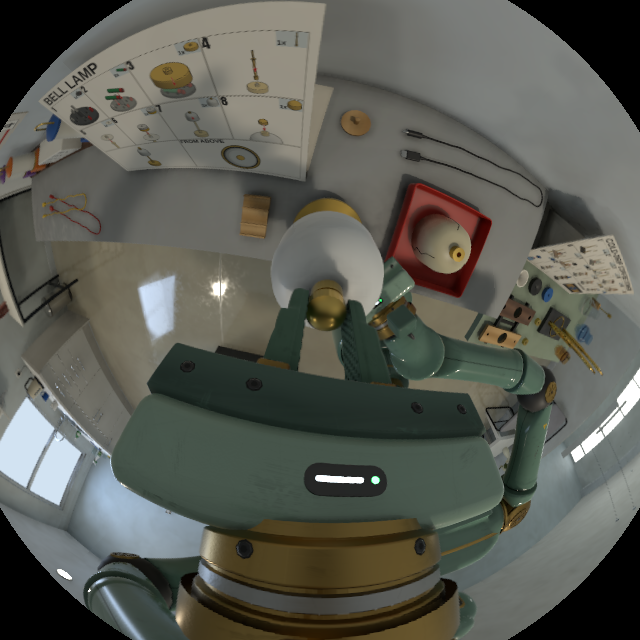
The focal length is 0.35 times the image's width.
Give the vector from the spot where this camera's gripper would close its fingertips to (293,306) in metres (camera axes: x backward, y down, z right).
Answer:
(0.029, 0.001, -0.018)

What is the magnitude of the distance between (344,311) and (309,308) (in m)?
0.022

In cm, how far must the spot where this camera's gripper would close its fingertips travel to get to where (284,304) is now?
4.4

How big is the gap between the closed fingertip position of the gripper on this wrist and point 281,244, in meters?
0.066

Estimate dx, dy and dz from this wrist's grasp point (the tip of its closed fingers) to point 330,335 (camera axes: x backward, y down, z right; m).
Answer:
(-1.340, 0.113, 0.066)

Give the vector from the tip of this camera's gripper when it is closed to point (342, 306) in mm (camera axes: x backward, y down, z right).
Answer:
(16, 1, 10)

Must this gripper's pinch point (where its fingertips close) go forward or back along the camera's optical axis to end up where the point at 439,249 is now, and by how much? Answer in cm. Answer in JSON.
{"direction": "forward", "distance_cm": 16.4}

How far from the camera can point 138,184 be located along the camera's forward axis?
1.026ft

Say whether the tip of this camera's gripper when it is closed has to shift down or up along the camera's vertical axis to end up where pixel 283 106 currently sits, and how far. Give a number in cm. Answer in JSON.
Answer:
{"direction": "up", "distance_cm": 22.3}

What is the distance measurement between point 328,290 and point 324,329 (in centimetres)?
2.5

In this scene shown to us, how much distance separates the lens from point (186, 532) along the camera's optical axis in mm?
1568

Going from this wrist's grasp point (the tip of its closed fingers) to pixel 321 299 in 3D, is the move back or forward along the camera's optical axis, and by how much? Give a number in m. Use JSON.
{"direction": "back", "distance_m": 0.019}

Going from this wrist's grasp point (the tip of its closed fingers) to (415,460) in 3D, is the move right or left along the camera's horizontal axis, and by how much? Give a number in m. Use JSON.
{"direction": "right", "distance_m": 0.021}

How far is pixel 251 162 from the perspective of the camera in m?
0.289

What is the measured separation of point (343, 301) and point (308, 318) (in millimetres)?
25

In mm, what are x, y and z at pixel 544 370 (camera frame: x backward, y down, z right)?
(-255, 93, 413)

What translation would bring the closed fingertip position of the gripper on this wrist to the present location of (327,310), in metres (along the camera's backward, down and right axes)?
(0.020, 0.003, 0.001)

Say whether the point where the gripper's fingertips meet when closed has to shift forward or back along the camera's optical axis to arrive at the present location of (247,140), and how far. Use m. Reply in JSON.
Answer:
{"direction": "forward", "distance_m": 0.077}

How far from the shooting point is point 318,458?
43mm

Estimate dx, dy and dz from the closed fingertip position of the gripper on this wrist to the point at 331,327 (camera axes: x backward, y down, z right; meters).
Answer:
(0.014, 0.014, 0.003)
